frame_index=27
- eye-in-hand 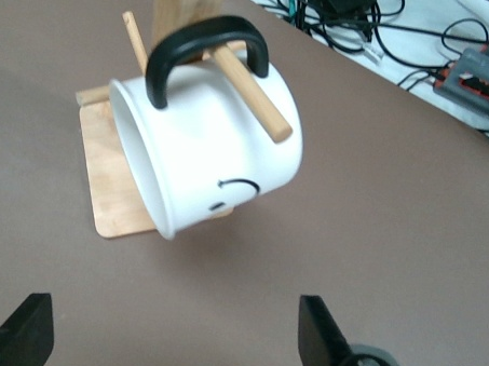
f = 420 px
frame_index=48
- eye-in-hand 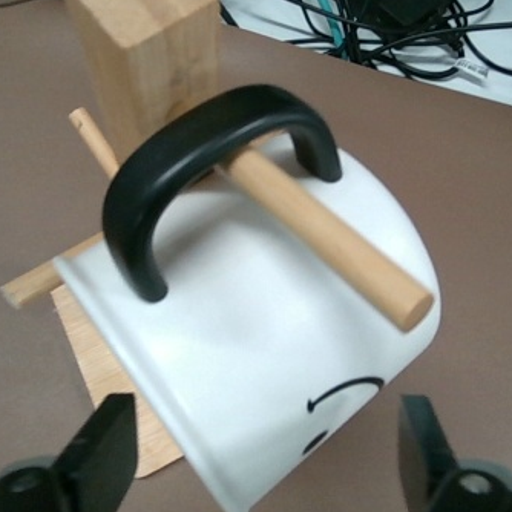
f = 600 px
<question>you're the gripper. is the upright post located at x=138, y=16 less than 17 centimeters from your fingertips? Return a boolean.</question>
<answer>true</answer>
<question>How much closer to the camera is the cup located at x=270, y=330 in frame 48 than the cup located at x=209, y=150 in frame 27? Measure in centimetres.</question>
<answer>6.0</answer>
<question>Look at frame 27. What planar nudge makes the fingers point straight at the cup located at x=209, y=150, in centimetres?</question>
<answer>1.4 to the right, 6.3 up</answer>
